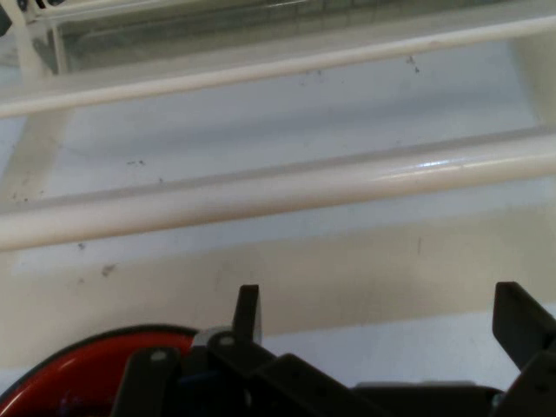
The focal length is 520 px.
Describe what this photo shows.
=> A pale, glossy bar runs across the view in front of a flat white and cream surface. Parts of a black gripper are at the bottom, with part of a round red object with a dark rim at the lower left. Another pale rail crosses near the top, with a clear or glassy-looking area above it.
the red bowl @ 69,373 or the point at 201,63 nearer to camera
Tell me briefly.
=> The point at 201,63 is nearer.
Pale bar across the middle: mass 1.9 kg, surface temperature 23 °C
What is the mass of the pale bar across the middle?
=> 1.9 kg
I need to know if the point at 398,304 is closer than 0.7 m to the camera.
=> yep
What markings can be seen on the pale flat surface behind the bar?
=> Small dark specks
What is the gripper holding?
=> Nothing, its jaws are open
